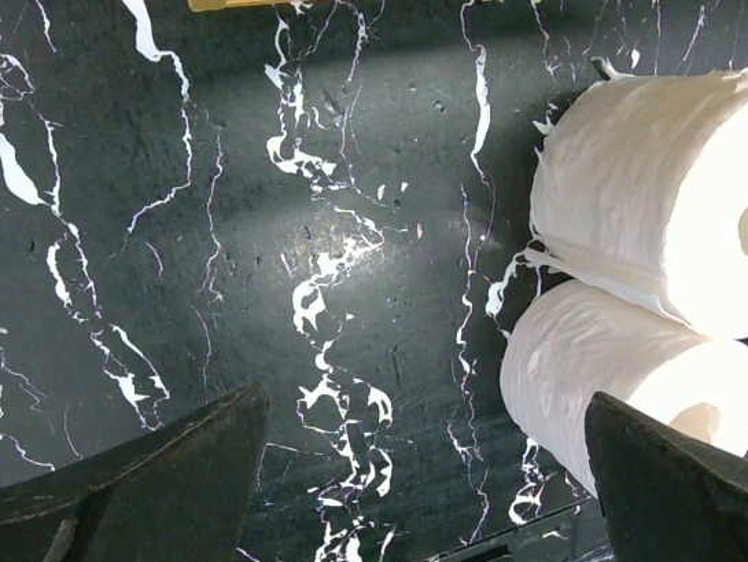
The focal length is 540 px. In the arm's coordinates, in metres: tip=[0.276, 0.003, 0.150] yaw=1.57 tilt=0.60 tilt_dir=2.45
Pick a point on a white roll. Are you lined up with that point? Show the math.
White roll: pixel (700, 195)
Spot straight below the gripper: (317, 268)
Error right in the picture ≈ 0.128 m
Error up in the picture ≈ 0.043 m
Picture right, in the arm's axes = (cos(yaw), sin(yaw)) = (cos(1.57), sin(1.57)) = (0.001, 1.000)
Picture up, in the arm's axes = (-sin(yaw), cos(yaw)) = (-1.000, 0.001)
Move = error right × picture right + error up × picture up = 0.128 × (0.001, 1.000) + 0.043 × (-1.000, 0.001) = (-0.043, 0.128) m
Goal = tip + move = (0.276, 0.003) + (-0.043, 0.128) = (0.233, 0.131) m
Distance to move = √((-0.043)² + 0.128²) = 0.135 m
Lined up (within 0.02 m)? 0.135 ≥ 0.02, so no
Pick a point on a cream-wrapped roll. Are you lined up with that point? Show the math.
Cream-wrapped roll: pixel (581, 342)
Spot straight below the gripper: (317, 268)
Error right in the picture ≈ 0.121 m
Error up in the picture ≈ -0.040 m
Picture right, in the arm's axes = (cos(yaw), sin(yaw)) = (cos(1.57), sin(1.57)) = (0.001, 1.000)
Picture up, in the arm's axes = (-sin(yaw), cos(yaw)) = (-1.000, 0.001)
Move = error right × picture right + error up × picture up = 0.121 × (0.001, 1.000) + (-0.040) × (-1.000, 0.001) = (0.040, 0.121) m
Goal = tip + move = (0.276, 0.003) + (0.040, 0.121) = (0.316, 0.124) m
Distance to move = √(0.040² + 0.121²) = 0.127 m
Lined up (within 0.02 m)? 0.127 ≥ 0.02, so no
